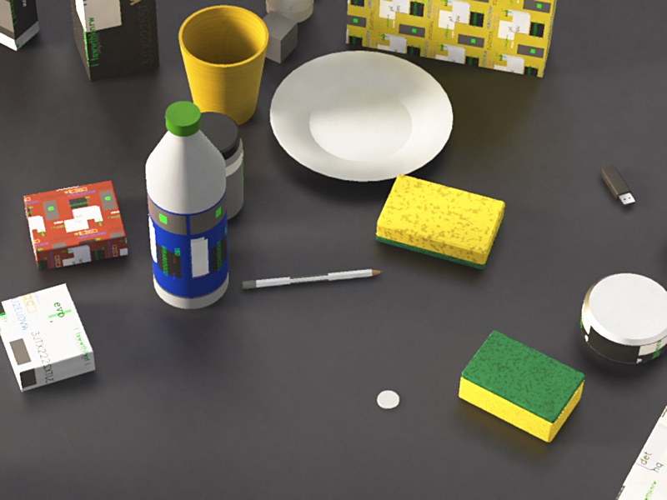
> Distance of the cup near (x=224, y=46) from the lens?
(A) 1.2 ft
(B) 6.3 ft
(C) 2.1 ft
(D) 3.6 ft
B
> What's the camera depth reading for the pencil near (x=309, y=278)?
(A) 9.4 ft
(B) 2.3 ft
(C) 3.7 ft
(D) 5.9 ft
D
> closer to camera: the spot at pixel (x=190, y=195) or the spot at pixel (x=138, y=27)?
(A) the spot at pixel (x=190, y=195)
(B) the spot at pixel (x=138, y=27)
A
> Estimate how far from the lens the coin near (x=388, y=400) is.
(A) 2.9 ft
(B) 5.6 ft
B
